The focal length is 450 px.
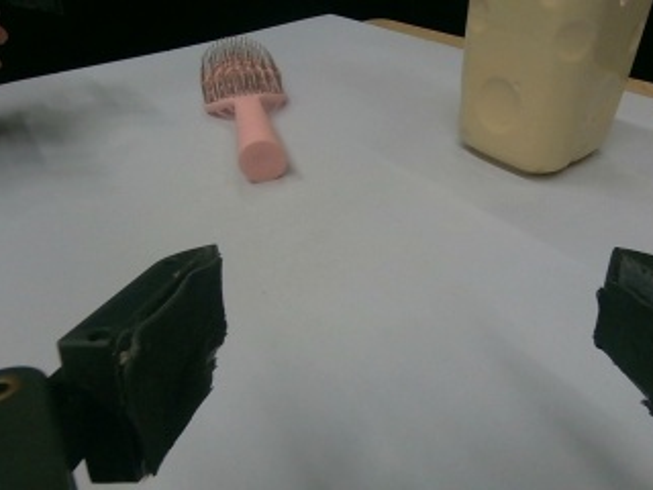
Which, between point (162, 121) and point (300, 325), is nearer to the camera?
point (300, 325)

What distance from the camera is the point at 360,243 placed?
0.239m

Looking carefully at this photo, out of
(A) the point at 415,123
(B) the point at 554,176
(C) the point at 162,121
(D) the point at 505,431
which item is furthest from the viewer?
(C) the point at 162,121

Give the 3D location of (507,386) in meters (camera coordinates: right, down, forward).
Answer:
(0.069, 0.054, 0.163)

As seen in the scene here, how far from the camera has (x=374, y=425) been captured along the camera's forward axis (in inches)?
6.23

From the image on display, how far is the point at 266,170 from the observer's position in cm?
29.3

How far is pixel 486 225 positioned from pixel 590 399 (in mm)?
110

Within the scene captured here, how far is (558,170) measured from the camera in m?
0.268

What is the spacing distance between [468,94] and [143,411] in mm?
271

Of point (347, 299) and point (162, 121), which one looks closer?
point (347, 299)

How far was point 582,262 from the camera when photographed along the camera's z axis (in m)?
0.210

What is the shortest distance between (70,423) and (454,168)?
10.46 inches

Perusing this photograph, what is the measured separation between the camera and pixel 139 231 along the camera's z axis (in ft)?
0.879

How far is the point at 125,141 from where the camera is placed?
14.43 inches

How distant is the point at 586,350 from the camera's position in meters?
0.171

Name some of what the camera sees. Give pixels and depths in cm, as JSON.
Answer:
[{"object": "cup", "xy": [545, 78], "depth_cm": 23.0}, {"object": "hairbrush", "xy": [243, 96], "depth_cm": 36.6}]

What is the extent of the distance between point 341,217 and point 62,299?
0.148 metres

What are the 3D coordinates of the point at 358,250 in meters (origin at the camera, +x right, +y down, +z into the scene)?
(0.017, 0.003, 0.235)
